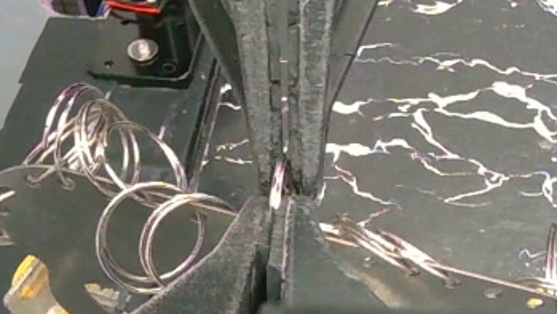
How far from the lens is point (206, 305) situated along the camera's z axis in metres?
0.09

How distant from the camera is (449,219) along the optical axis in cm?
38.4

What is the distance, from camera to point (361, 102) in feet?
1.44

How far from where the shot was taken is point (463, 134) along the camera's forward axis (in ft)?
1.38

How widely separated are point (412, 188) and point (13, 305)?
0.727ft

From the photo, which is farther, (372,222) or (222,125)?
(222,125)

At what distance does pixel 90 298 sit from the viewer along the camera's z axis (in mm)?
352

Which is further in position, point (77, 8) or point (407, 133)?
point (77, 8)

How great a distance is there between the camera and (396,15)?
48.5 centimetres

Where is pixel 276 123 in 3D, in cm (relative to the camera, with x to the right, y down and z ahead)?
(0.0, -0.7, 14.8)

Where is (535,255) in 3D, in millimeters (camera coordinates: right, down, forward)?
(139, 53, 369)

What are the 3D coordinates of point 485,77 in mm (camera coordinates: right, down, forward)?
(136, -52, 446)

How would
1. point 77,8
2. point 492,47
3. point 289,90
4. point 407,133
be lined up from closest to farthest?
point 289,90 → point 407,133 → point 492,47 → point 77,8

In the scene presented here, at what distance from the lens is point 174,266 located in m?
0.36

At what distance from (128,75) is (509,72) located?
0.25m

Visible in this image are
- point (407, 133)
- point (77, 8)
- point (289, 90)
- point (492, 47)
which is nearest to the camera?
point (289, 90)

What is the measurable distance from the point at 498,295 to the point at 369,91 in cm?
15.4

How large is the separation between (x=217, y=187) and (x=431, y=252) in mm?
127

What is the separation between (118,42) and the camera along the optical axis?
18.53 inches

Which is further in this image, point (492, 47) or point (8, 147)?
point (492, 47)

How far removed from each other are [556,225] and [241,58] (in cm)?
29.0

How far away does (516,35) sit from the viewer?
46.8cm

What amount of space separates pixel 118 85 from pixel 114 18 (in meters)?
0.06
